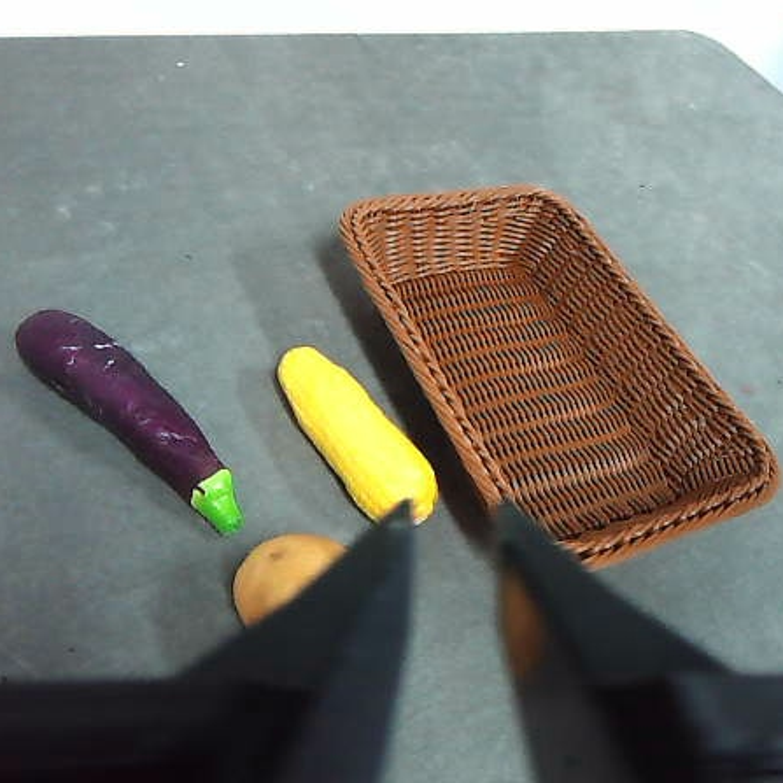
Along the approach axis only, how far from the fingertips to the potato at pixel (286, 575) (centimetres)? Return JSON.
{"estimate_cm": 19.2}

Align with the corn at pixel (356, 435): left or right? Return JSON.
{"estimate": "left"}

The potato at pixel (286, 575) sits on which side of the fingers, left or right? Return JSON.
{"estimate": "left"}

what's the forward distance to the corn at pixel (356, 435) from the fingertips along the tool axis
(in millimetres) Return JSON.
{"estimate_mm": 289}

